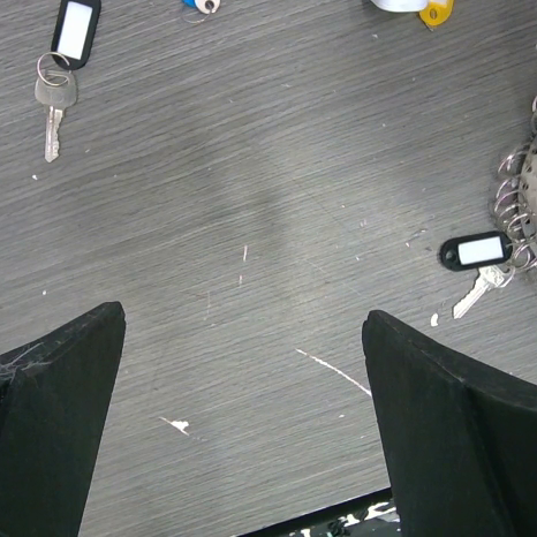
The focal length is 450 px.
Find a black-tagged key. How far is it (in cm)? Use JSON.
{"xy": [78, 15], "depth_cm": 25.6}
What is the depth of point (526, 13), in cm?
27.4
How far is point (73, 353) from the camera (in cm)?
10.7
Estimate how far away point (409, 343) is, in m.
0.109
